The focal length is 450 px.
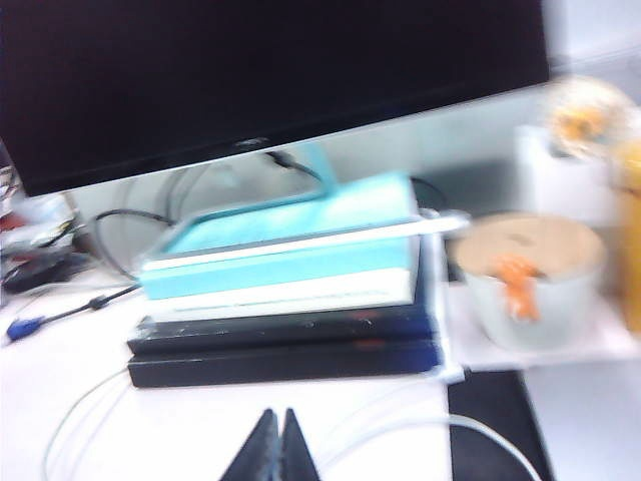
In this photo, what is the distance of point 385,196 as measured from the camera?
472 millimetres

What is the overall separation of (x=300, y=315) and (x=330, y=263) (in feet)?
0.173

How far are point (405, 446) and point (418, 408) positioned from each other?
0.035 m

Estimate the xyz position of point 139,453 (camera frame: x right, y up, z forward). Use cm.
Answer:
(-14.6, -16.8, 35.8)

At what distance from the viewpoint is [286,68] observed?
387mm

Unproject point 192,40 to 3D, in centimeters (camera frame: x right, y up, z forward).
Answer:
(-11.3, 16.8, 38.7)

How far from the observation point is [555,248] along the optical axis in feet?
1.114

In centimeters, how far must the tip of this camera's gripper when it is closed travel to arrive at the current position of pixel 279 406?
29.4

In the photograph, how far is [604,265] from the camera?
1.280 feet

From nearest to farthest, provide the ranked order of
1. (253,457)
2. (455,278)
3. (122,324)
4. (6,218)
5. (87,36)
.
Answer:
(253,457), (87,36), (455,278), (122,324), (6,218)

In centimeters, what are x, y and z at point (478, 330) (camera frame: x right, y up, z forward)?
(13.3, -8.0, 39.9)

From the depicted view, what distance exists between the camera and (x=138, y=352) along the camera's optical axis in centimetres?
43.2

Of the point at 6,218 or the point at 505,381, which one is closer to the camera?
the point at 505,381

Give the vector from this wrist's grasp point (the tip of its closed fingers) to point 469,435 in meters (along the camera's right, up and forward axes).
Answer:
(0.103, -0.092, 0.205)

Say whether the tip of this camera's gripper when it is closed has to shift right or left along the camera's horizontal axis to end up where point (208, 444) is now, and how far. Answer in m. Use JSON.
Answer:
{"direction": "left", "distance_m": 0.081}

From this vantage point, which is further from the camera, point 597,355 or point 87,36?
point 87,36

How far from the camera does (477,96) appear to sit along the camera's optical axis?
37.4 cm

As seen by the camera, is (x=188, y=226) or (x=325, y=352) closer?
(x=325, y=352)

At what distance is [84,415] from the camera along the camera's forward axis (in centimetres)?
41.7

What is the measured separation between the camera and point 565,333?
1.125ft

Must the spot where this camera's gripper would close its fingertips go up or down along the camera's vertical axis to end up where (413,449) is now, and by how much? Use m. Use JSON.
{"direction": "down", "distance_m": 0.103}

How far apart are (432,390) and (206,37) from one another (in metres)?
0.340

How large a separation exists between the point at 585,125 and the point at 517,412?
225 millimetres

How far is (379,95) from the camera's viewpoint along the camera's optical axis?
0.385 m

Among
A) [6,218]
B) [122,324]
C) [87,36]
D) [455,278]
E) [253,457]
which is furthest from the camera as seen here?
[6,218]

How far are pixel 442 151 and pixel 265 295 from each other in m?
0.302

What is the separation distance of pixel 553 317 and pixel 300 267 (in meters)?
0.201
